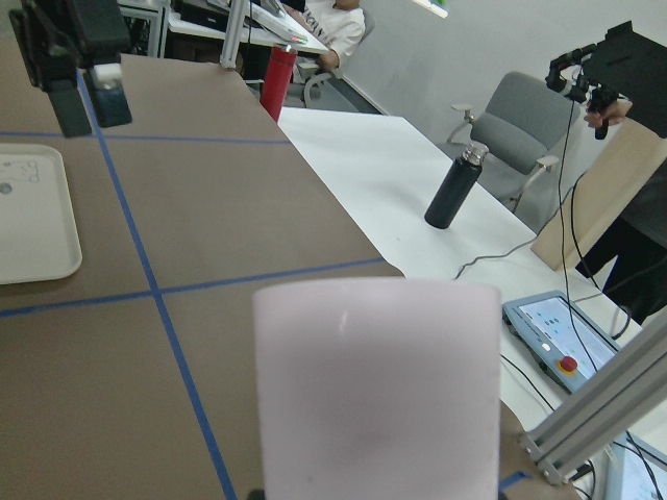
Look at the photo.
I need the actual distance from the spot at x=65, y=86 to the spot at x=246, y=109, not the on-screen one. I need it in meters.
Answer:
0.825
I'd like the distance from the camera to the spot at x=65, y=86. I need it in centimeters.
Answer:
35.9
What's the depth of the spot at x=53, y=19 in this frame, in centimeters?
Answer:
29.3
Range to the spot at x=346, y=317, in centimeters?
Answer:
11.4
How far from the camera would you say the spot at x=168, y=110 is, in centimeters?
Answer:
103.1
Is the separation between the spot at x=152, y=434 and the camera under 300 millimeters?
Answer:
no
